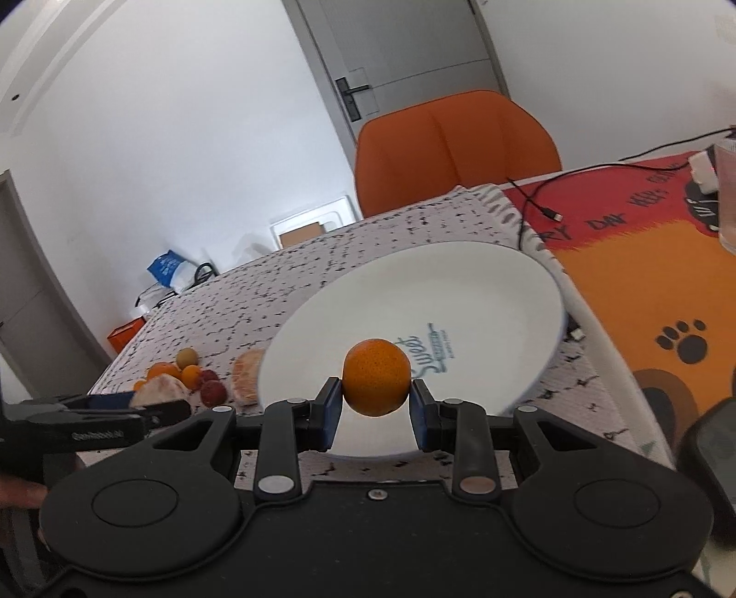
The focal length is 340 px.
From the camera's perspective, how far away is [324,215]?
1.761m

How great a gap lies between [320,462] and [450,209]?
0.366 metres

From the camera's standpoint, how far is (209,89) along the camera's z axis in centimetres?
140.8

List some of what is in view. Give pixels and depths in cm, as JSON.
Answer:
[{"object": "white ceramic plate", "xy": [483, 276], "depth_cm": 25.5}, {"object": "small round orange mandarin", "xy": [376, 377], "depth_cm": 13.1}]

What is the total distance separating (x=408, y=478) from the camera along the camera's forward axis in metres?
0.164

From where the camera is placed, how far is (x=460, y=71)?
1.358 meters

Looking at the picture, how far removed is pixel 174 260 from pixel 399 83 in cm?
163.0

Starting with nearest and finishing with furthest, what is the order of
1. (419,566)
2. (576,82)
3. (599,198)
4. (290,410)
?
(419,566) → (290,410) → (599,198) → (576,82)

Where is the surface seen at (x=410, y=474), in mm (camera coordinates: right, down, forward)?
(17, 90, 166)

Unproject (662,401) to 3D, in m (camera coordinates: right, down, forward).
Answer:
(0.159, 0.055, 0.137)

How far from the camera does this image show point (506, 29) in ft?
3.409

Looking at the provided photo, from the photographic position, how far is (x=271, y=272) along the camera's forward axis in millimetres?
502

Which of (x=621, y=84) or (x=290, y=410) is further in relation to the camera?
(x=621, y=84)

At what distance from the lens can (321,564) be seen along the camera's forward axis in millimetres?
38

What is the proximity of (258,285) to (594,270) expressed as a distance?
0.419 meters

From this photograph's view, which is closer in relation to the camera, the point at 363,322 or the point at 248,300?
the point at 363,322

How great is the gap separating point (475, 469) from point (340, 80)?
1751mm

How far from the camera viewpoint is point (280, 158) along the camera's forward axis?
5.352 feet
